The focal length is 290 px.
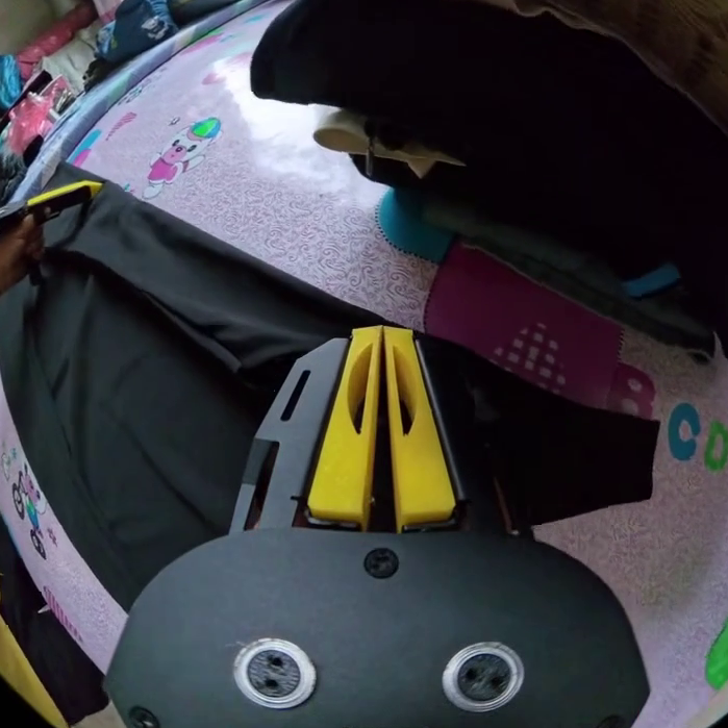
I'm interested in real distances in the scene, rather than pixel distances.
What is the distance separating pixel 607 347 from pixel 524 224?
0.337ft

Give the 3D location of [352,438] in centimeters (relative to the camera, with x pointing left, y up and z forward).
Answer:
(0.3, -2.0, 7.8)

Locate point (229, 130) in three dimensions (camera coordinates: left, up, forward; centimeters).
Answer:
(17.0, 27.8, 26.5)

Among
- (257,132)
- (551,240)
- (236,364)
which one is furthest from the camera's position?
(257,132)

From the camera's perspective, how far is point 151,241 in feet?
0.778

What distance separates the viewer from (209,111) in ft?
0.944

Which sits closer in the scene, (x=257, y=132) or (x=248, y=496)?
(x=248, y=496)

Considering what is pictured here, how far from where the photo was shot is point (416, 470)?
0.069 meters

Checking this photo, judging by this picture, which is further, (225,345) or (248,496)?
(225,345)

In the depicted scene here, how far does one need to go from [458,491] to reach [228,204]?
0.286m

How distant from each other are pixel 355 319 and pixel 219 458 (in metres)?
0.141

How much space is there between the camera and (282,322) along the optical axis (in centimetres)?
19.8

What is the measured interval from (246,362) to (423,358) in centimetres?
13.3

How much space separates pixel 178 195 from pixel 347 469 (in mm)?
342

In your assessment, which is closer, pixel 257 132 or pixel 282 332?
pixel 282 332

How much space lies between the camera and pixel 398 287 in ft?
0.619

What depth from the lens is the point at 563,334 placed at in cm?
16.5

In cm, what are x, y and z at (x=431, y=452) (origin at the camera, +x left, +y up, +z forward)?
(-1.7, -2.3, 7.3)

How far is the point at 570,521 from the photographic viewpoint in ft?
0.485

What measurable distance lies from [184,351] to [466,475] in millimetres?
230

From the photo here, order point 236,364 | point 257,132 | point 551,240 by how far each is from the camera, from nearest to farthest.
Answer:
point 551,240
point 236,364
point 257,132

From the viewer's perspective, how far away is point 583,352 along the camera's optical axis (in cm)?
16.1

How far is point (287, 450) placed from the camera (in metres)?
0.074
